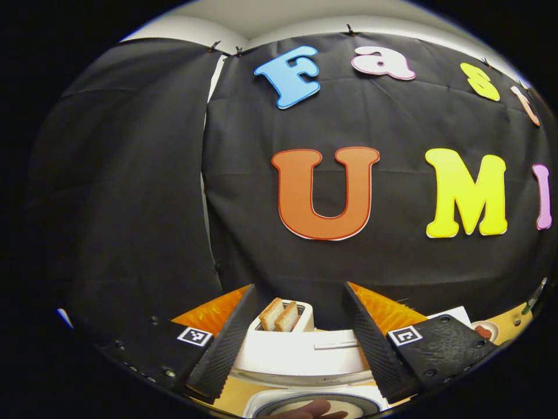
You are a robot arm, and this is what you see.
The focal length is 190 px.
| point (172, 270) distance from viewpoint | 53.1 cm. |
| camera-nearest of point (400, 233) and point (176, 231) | Point (400, 233). |
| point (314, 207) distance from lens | 52.3 cm. |
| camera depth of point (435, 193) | 36.9 cm. |
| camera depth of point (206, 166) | 63.7 cm. |
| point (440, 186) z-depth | 35.8 cm. |
